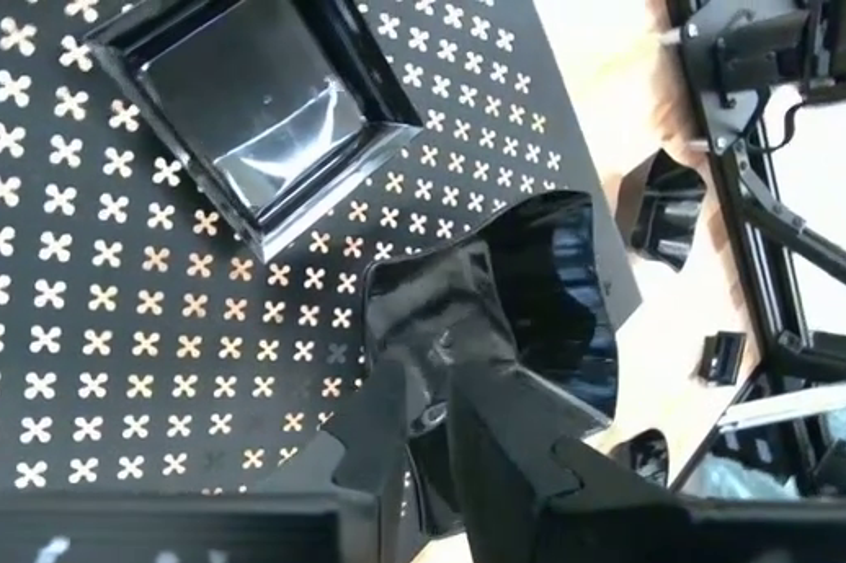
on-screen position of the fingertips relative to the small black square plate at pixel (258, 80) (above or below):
below
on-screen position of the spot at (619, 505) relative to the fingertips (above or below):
below
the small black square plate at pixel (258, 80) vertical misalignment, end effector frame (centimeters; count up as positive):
6
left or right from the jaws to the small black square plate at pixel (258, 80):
left
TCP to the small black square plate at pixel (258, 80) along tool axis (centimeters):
5
